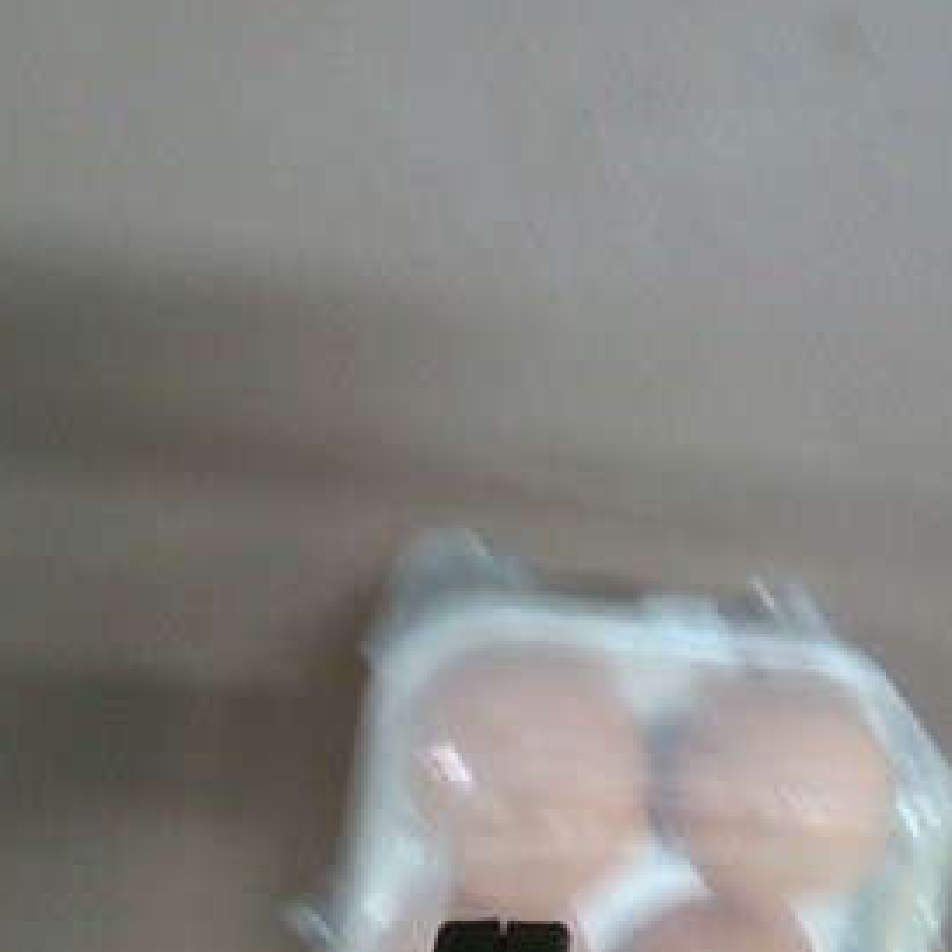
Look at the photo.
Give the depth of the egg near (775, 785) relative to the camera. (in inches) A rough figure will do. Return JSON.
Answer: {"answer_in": 9}
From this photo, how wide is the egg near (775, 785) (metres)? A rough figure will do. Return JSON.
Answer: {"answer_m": 0.04}
